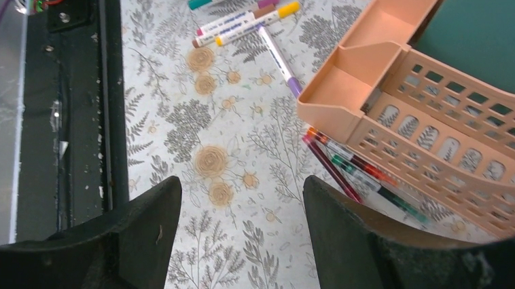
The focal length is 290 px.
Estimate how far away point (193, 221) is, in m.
0.343
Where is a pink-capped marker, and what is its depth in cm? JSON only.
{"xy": [245, 15], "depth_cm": 40.2}
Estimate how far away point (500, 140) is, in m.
0.294
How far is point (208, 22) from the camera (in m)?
0.420
